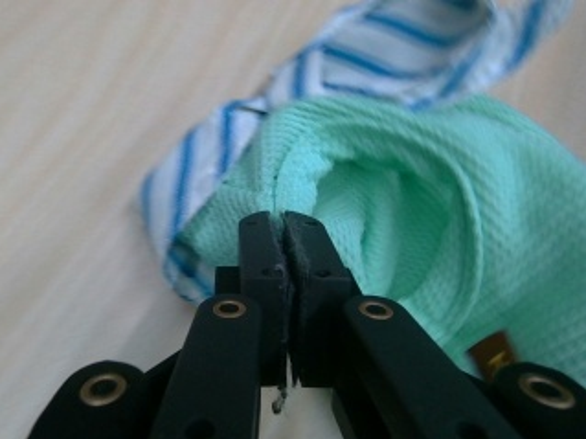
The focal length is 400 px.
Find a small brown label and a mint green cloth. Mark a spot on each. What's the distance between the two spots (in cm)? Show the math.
Small brown label: pixel (493, 353), depth ≈ 10.1 cm
Mint green cloth: pixel (478, 225), depth ≈ 10.5 cm
Gap in the image plane ≈ 3.3 cm
Depth gap = 10.5 − 10.1 = 0.4 cm
Distance = √(gap in the image plane² + depth gap²) = √(3.3² + 0.4²) = 3.3 cm
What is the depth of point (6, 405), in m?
0.12
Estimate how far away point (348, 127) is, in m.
0.13
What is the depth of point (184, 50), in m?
0.18
